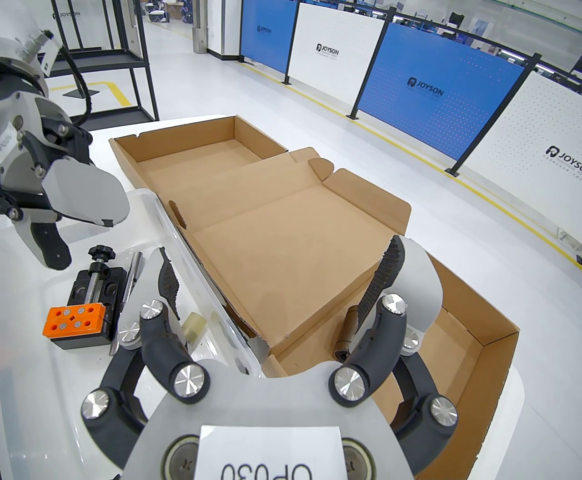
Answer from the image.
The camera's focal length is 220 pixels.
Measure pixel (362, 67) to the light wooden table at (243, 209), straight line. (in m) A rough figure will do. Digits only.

No light wooden table in this image

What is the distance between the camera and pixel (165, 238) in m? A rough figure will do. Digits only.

0.3

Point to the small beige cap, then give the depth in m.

(196, 326), 0.3 meters

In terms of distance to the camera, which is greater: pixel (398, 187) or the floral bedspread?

Not in the image

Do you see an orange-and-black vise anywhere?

Yes

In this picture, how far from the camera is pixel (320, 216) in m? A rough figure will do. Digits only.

0.4

